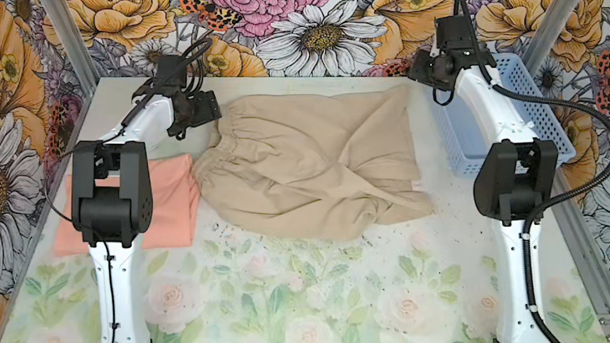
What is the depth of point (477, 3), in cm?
110.0
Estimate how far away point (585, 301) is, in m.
0.871
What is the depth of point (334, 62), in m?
1.233
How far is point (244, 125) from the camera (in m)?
1.096
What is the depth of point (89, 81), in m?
1.238
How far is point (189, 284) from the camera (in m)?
0.883
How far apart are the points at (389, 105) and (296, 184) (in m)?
0.327
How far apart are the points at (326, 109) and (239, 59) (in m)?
0.281
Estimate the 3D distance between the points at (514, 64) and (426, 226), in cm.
52.9
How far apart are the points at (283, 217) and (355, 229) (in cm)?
15.2
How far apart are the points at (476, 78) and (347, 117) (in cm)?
40.0
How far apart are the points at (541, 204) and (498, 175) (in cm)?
8.8
